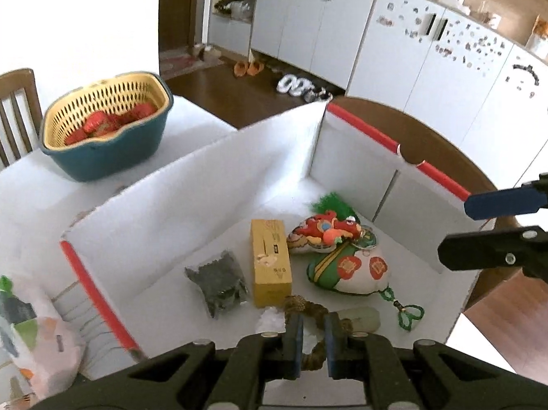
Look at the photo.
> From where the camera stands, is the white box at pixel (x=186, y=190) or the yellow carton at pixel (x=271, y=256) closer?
the white box
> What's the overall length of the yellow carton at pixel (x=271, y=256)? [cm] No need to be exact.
Best guess, 8 cm.
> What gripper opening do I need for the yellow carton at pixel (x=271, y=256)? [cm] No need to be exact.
Somewhere near 3 cm.
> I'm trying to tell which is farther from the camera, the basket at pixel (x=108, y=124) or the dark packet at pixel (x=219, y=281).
the basket
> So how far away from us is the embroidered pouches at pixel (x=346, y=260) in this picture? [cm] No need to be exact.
Looks like 27 cm.
